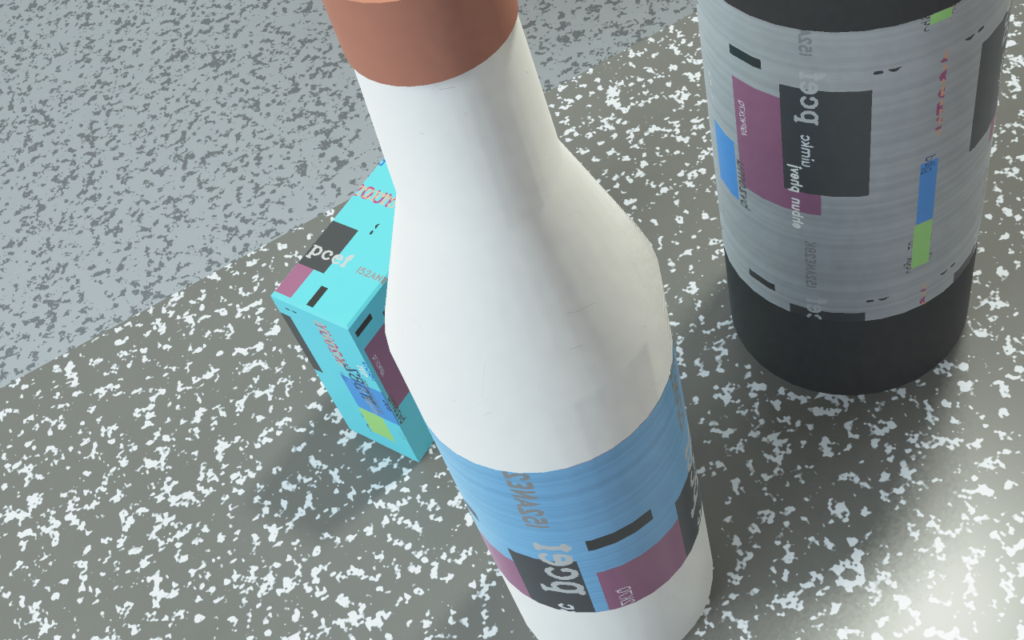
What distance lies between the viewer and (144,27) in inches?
83.11

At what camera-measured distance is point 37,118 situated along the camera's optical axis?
2.028 meters

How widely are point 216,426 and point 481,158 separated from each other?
25.4 cm

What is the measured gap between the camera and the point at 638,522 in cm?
29.6

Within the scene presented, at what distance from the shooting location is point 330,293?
0.360 metres

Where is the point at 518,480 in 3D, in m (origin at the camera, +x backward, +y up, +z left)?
(-0.271, -0.035, -0.001)

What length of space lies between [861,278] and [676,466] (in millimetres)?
88

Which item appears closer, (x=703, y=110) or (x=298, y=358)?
(x=298, y=358)

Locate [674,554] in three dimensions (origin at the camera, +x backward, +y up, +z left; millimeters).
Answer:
(-321, -60, -41)

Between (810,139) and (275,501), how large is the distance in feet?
0.698

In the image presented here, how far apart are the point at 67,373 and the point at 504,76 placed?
0.315 m

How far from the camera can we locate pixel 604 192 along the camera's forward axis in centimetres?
25.2

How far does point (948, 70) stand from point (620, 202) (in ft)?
0.597

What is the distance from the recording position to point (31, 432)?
45.4 centimetres

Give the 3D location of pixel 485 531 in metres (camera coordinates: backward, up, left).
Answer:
(-0.312, -0.052, 0.007)

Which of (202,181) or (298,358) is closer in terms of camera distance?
(298,358)

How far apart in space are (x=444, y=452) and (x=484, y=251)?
0.070m

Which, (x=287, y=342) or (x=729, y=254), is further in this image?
(x=287, y=342)

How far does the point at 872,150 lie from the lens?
0.305m

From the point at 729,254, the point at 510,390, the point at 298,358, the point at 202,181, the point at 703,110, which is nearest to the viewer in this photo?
the point at 510,390

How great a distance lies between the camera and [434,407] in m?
0.260

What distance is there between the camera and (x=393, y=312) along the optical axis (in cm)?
25.7

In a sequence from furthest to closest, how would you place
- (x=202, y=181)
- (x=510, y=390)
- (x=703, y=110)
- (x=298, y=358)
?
(x=202, y=181), (x=703, y=110), (x=298, y=358), (x=510, y=390)
